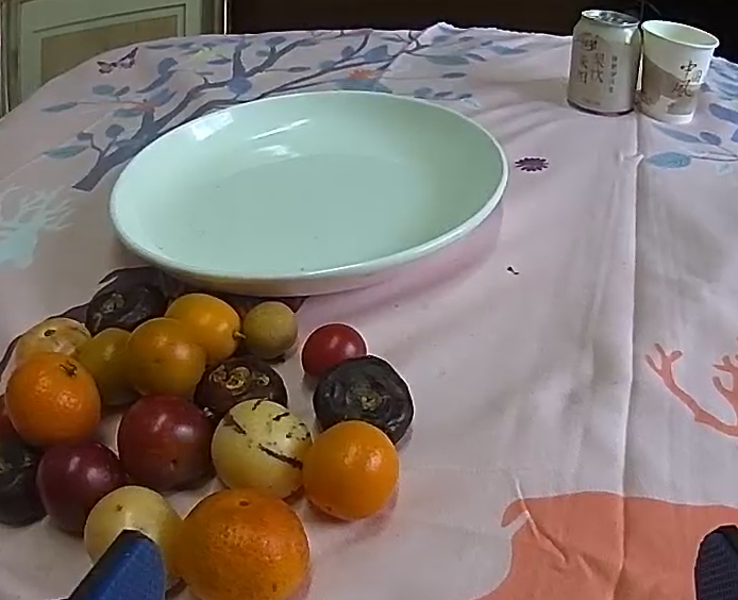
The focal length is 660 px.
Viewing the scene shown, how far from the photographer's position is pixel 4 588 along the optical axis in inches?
8.54

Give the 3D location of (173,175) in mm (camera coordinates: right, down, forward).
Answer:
(-142, -91, 456)

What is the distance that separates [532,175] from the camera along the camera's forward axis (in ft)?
1.525

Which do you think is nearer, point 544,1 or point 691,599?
point 691,599

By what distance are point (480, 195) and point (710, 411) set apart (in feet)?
0.628

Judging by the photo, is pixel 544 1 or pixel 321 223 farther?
pixel 544 1

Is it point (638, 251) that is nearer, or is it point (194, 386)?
point (194, 386)

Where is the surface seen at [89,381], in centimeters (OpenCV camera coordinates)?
(-12.5, 3.4, 27.1)

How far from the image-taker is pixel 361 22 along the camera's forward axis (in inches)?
51.49

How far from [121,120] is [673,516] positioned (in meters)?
0.587

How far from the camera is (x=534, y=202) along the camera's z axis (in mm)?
434

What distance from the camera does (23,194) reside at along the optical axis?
490 millimetres

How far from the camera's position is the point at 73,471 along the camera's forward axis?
0.770 ft

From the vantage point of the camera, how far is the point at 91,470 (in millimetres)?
236

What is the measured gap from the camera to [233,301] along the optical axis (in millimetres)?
339

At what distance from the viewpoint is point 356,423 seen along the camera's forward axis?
246 mm

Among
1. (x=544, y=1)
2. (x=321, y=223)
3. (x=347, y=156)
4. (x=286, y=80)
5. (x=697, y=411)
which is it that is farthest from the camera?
(x=544, y=1)

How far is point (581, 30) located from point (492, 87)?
107 millimetres

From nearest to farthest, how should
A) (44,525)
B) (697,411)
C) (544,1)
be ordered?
(44,525), (697,411), (544,1)

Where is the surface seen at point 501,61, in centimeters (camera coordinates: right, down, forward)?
(13.9, -26.3, 67.3)

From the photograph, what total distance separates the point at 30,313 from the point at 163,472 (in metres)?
0.185

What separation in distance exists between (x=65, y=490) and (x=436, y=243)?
0.698ft

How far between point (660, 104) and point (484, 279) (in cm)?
31.3
